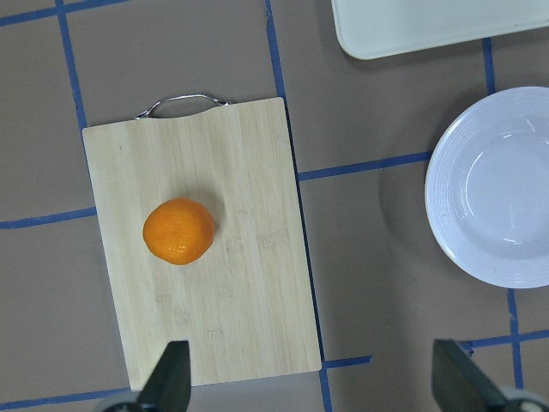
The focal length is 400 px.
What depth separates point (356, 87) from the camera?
468 millimetres

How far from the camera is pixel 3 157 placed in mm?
489

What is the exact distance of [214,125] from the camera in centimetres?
46.9

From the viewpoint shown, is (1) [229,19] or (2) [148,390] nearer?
(2) [148,390]

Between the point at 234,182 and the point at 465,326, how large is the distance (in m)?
0.34

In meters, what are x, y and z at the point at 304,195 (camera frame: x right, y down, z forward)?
(0.033, -0.015, 0.483)

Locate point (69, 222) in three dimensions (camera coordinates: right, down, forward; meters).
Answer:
(-0.258, 0.019, 0.496)

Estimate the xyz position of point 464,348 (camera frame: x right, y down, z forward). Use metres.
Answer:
(0.235, 0.176, 0.497)

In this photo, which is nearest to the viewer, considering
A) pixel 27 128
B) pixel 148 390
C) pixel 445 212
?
pixel 148 390

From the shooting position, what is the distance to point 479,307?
1.613 feet

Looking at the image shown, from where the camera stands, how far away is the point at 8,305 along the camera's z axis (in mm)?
509

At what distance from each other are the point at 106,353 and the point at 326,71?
0.45 meters

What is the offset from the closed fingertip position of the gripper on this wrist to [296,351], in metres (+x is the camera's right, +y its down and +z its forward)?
(0.012, 0.120, 0.332)

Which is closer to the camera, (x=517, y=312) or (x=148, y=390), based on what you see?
(x=148, y=390)

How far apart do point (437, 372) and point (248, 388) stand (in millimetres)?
417

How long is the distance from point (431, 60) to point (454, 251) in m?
0.22

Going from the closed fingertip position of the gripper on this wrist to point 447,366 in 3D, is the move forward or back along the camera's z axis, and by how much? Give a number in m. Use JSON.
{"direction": "back", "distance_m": 0.027}

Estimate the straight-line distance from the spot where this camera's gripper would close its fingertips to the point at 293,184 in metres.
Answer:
0.33

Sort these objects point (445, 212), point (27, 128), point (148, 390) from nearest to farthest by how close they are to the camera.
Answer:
point (148, 390) → point (445, 212) → point (27, 128)

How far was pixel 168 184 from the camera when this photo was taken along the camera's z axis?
1.562 feet

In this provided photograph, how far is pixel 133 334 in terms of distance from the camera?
1.632 feet

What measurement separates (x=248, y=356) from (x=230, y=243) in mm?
144

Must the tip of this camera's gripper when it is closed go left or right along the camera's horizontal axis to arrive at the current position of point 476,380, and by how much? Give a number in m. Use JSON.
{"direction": "right", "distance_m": 0.046}

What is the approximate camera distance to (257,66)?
0.47 m

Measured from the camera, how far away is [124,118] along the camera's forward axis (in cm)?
47.9

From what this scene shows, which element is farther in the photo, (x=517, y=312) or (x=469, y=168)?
(x=517, y=312)

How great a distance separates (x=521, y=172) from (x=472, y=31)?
174mm
